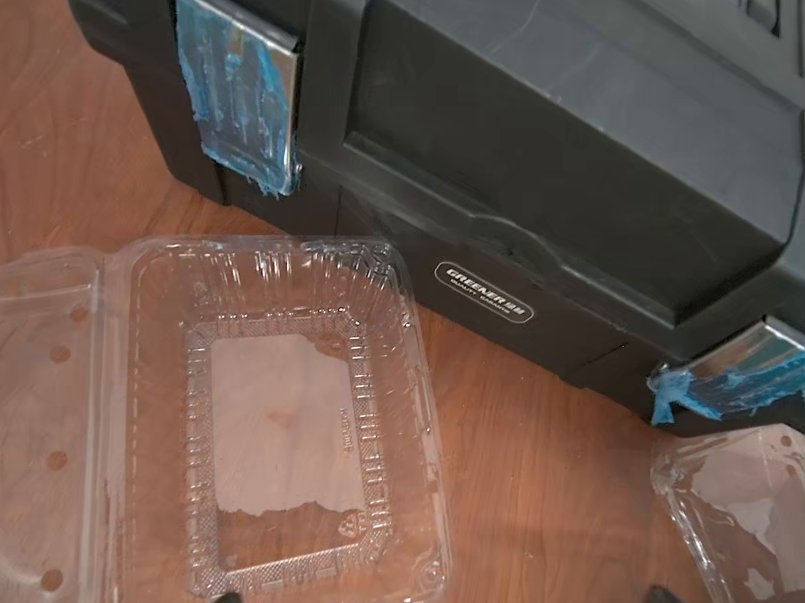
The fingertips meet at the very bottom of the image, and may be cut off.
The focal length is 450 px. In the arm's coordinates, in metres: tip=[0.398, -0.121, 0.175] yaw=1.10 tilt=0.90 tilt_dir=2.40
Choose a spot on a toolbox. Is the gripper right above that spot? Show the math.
Toolbox: pixel (580, 143)
Going straight down, the gripper lands at: (356, 564)
Offset right in the picture ~ 0.046 m
Offset up in the picture ~ 0.128 m
Picture right, in the arm's axes = (cos(yaw), sin(yaw)) = (cos(1.10), sin(1.10)) = (0.454, 0.891)
Picture up, in the arm's axes = (-sin(yaw), cos(yaw)) = (-0.891, 0.454)
Move = offset right * picture right + offset up * picture up = 0.046 * (0.454, 0.891) + 0.128 * (-0.891, 0.454) = (-0.093, 0.099) m
Target = tip + move = (0.398, -0.121) + (-0.093, 0.099) = (0.305, -0.022) m
Length of the move = sqrt((-0.093)**2 + 0.099**2) = 0.136 m
Lined up (within 0.02 m)? 0.136 >= 0.02, so no
